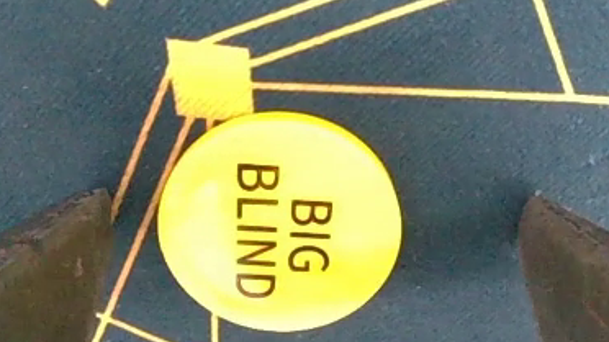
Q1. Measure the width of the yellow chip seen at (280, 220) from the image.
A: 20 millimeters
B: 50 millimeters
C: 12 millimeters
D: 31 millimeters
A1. B

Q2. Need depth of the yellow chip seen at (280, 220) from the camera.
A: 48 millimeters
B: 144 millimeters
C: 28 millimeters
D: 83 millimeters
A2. B

